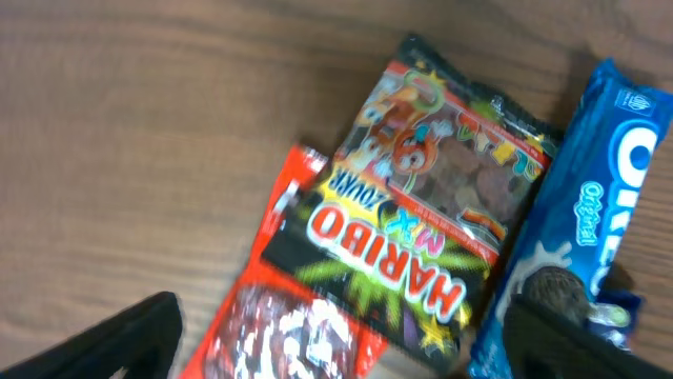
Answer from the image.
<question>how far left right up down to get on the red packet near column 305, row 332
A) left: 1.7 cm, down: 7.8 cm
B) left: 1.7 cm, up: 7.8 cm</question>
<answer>A) left: 1.7 cm, down: 7.8 cm</answer>
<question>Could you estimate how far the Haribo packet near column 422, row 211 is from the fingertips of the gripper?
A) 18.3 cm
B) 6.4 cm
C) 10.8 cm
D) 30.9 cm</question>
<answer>C) 10.8 cm</answer>
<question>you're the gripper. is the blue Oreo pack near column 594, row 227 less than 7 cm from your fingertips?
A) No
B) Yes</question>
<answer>A) No</answer>
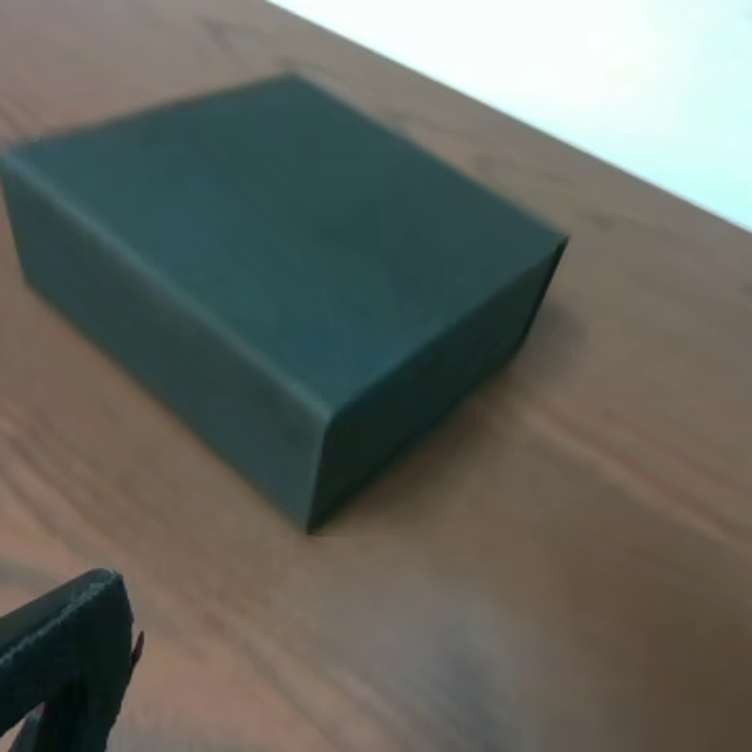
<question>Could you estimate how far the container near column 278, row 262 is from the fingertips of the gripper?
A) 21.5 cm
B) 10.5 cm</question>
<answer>A) 21.5 cm</answer>
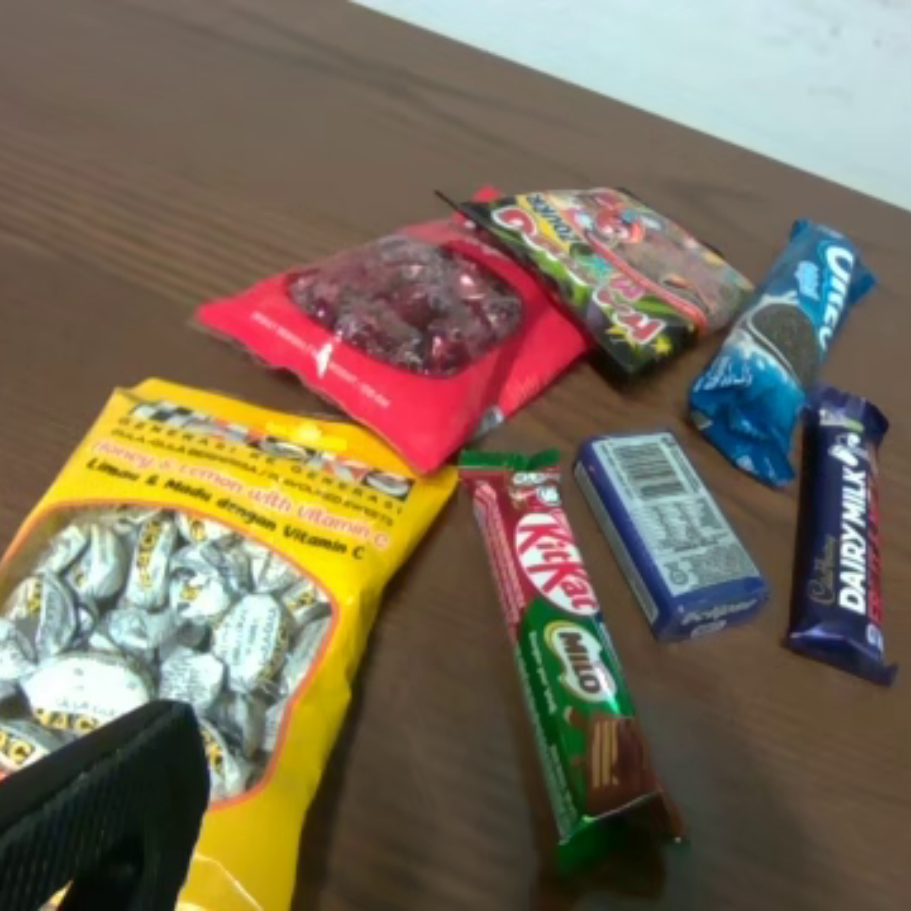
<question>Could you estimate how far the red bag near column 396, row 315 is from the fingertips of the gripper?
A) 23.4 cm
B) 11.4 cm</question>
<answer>A) 23.4 cm</answer>
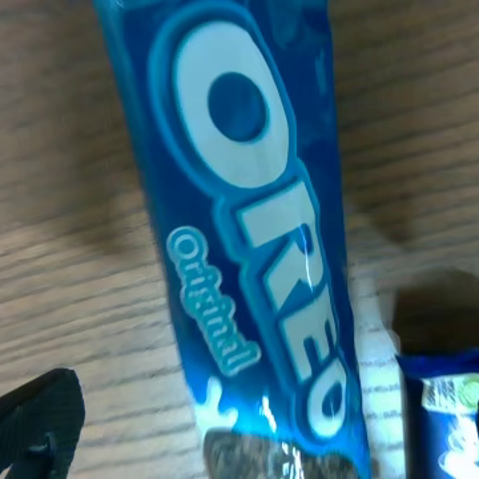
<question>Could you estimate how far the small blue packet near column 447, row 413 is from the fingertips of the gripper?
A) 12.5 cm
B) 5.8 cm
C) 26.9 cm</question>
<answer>B) 5.8 cm</answer>
